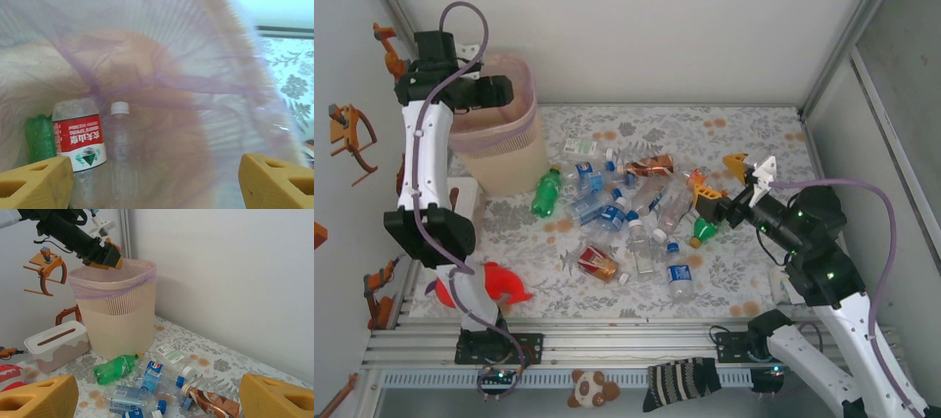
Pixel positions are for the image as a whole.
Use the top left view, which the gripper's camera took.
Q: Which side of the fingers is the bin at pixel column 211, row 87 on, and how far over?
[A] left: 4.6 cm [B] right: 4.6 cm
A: B
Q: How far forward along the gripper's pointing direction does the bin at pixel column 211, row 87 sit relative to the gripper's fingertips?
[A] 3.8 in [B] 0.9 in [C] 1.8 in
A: A
